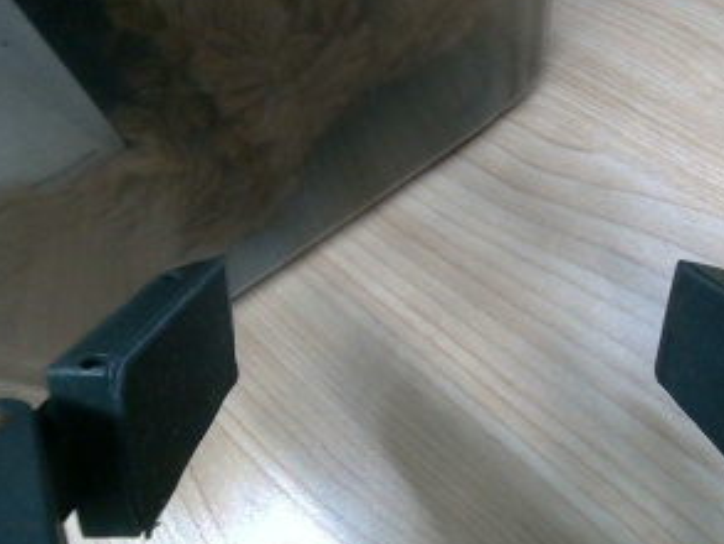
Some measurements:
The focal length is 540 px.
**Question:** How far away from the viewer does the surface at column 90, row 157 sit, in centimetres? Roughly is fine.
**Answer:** It's 9 cm away.

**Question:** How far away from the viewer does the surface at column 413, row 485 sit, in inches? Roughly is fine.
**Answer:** It's about 5 in away.

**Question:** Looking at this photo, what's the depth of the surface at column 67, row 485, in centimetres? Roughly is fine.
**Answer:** 7 cm from the camera.

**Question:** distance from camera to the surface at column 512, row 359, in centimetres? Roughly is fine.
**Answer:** The camera is 13 cm from the surface at column 512, row 359.

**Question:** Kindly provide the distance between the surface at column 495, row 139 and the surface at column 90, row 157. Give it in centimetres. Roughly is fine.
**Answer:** About 11 cm, straight-line.

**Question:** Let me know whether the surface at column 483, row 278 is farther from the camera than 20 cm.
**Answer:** No

